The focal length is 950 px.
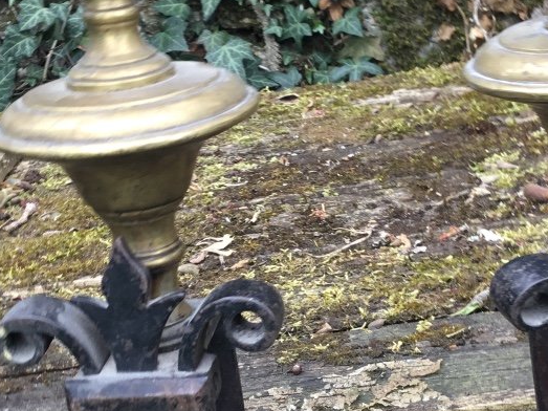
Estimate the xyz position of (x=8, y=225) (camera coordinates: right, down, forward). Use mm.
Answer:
(-578, 44, 2077)

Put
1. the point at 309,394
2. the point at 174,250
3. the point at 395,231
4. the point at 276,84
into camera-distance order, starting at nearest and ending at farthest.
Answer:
the point at 174,250, the point at 309,394, the point at 395,231, the point at 276,84

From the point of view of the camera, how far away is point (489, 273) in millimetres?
1584

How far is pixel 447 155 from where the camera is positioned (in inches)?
83.8

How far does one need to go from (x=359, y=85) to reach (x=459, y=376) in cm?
159

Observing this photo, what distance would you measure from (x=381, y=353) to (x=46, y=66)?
7.65 ft

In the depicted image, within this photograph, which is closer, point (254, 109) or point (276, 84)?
point (254, 109)

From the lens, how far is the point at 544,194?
6.04 ft

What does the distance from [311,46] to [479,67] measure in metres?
2.69

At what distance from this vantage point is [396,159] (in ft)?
7.04

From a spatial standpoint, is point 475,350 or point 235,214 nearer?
point 475,350

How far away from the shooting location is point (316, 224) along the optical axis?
1869 millimetres

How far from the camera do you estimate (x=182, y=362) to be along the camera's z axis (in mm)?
970

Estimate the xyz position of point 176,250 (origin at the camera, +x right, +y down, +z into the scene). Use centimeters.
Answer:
(-11, 5, 107)

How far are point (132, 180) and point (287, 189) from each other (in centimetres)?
111

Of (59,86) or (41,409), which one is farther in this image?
(41,409)

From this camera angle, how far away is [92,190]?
977mm

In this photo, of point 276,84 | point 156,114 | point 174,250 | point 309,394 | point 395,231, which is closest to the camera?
point 156,114

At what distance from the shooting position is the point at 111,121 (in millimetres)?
896

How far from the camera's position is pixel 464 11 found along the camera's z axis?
3473 mm

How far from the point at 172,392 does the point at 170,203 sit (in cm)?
20

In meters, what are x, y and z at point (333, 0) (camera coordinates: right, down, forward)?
(0.22, -0.76, 3.50)

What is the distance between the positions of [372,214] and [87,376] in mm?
988
